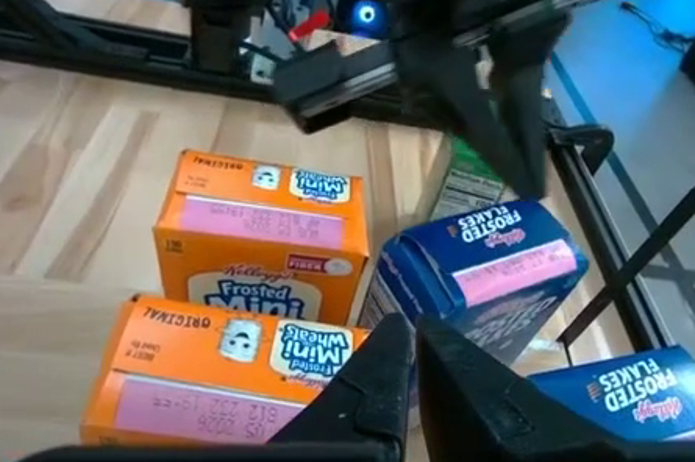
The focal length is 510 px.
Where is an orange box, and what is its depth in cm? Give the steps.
Pixel: (260, 231)
Edges: (157, 221), (367, 254)
Span in the image = sqrt((367 - 157)^2 + (254 - 221)^2) = 213 px
True span ≈ 7.1 cm
Distance from the camera = focal length * true span / span in the image = 510 * 7.1 / 213 = 17.0 cm
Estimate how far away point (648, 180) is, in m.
2.24
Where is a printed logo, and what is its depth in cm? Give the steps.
Pixel: (316, 186)
Edges: (290, 181), (349, 191)
Span in the image = sqrt((349 - 290)^2 + (191 - 181)^2) = 60 px
True span ≈ 2.2 cm
Distance from the camera = focal length * true span / span in the image = 510 * 2.2 / 60 = 18.7 cm
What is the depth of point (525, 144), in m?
0.23
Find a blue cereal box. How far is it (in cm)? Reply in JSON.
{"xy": [481, 267], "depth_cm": 18.2}
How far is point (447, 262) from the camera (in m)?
0.18
